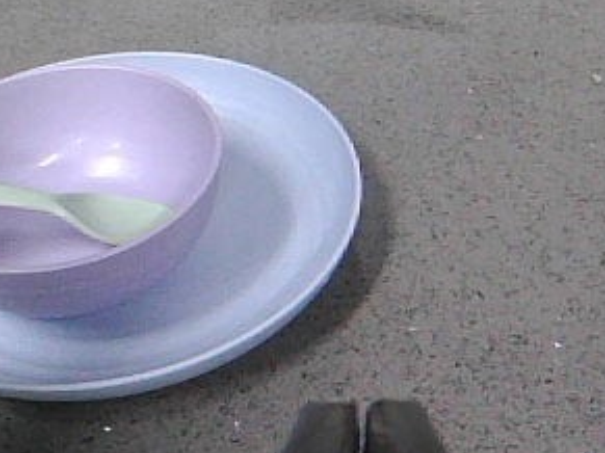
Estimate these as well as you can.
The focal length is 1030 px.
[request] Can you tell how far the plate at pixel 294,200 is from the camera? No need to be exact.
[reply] 19 in
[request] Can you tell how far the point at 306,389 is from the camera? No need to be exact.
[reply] 16 in
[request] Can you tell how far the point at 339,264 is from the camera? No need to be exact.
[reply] 18 in
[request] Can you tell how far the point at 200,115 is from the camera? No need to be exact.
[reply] 17 in
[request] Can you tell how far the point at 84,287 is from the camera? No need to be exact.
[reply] 15 in
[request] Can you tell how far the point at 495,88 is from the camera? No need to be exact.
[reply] 22 in
